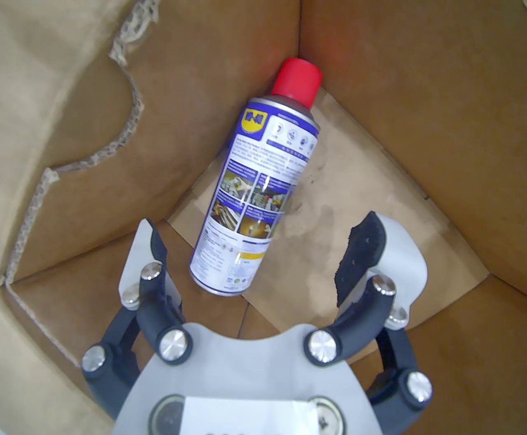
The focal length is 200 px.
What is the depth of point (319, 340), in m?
0.056
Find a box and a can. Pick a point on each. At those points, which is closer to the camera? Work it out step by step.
Box: at (411, 103), depth ~ 10.0 cm
Can: at (251, 193), depth ~ 14.5 cm
Comparison: 10.0 < 14.5
Closer to the camera: box
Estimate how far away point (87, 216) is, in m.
0.114
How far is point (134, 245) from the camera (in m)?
0.099
